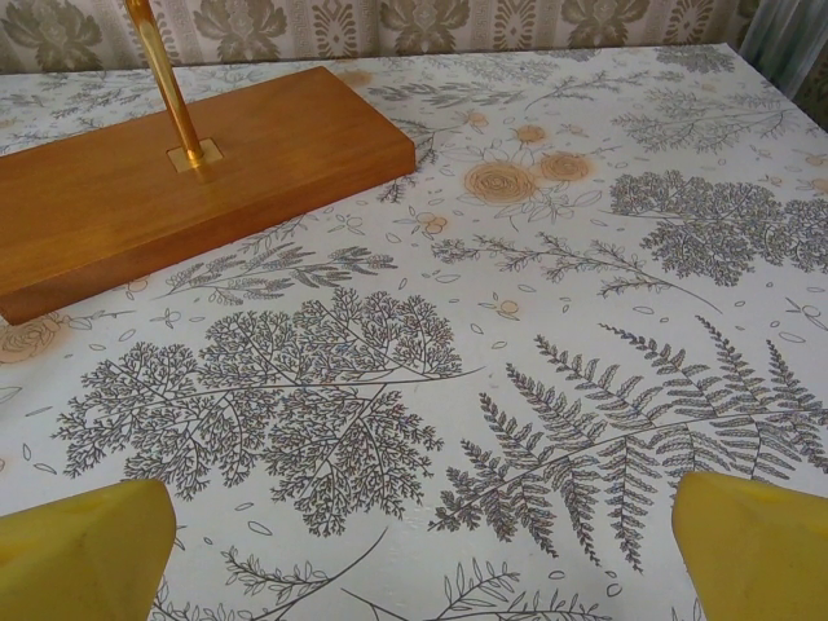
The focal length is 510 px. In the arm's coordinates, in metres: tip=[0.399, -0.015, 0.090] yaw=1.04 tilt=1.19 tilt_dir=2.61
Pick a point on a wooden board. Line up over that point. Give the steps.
Wooden board: pixel (98, 212)
Spot straight below the gripper: (428, 604)
Gap right in the picture ~ -0.156 m
Gap up in the picture ~ 0.166 m
Picture right, in the arm's axes = (cos(yaw), sin(yaw)) = (cos(1.04), sin(1.04)) = (0.506, 0.862)
Picture up, in the arm's axes = (-sin(yaw), cos(yaw)) = (-0.862, 0.506)
Move = gap right * picture right + gap up * picture up = -0.156 * (0.506, 0.862) + 0.166 * (-0.862, 0.506) = (-0.222, -0.050) m
New position = tip + move = (0.399, -0.015) + (-0.222, -0.050) = (0.177, -0.065) m
Length of the move = sqrt((-0.222)**2 + (-0.050)**2) = 0.228 m
Lined up before moving (within 0.02 m)? 0.228 >= 0.02, so no
